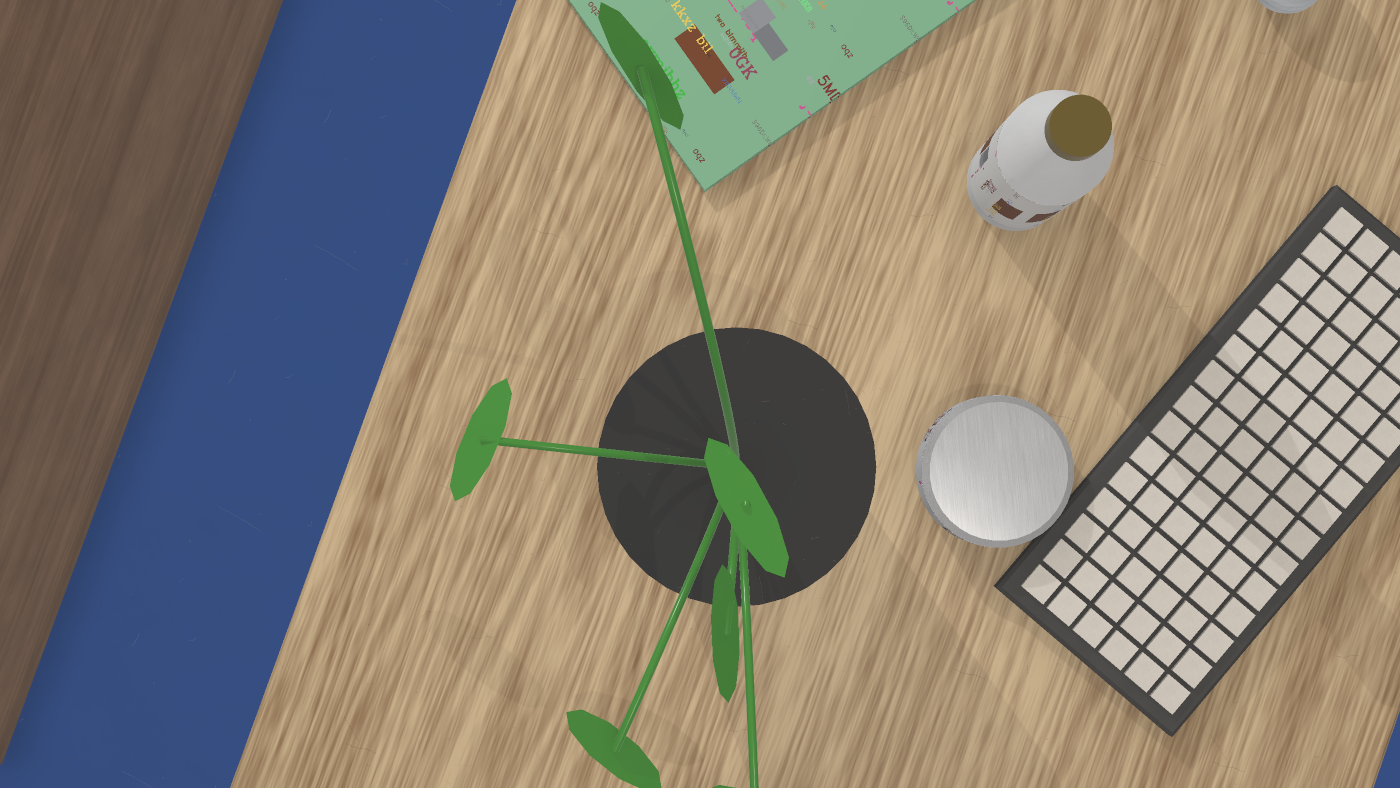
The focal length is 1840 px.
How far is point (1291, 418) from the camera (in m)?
1.05
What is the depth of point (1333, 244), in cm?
104.6
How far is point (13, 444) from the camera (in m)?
1.48
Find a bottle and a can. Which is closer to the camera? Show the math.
Bottle: pixel (1041, 159), depth: about 91.3 cm
Can: pixel (995, 471), depth: about 102.4 cm
Compare the depths: 91.3 < 102.4
Closer to the camera: bottle
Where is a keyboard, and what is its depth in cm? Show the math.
Position in the image: (1231, 473)
Endpoints: (1164, 385), (1341, 535)
Apparent size = sqrt((1341 - 1164)^2 + (535 - 385)^2) = 232 px
Actual size: about 13.1 cm
Depth = focal length * actual size / apparent size = 1840 * 13.1 / 232 = 103.9 cm
